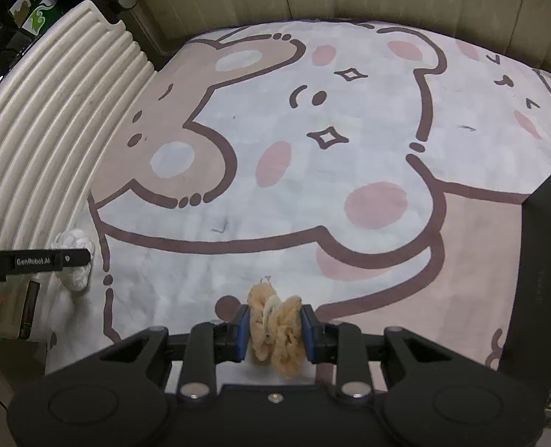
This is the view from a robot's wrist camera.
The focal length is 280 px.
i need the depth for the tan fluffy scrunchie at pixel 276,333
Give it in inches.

Approx. 4.9in

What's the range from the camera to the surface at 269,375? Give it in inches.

Approx. 6.8in

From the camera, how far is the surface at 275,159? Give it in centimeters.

Approx. 24.1cm

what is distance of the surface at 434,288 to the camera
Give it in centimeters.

Approx. 16.9cm

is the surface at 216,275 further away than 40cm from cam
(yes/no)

No

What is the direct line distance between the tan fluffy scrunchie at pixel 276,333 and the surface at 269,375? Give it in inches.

Approx. 2.8in

